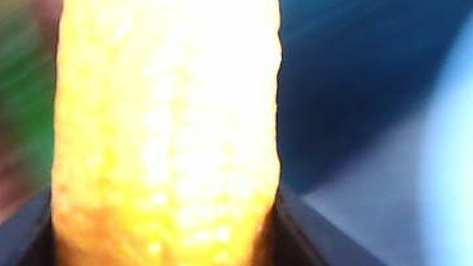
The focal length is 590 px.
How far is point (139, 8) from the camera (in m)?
0.095
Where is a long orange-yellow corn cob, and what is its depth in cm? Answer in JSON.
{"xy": [167, 163], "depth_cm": 9.1}
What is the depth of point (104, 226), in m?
0.094
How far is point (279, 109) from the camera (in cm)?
33.6
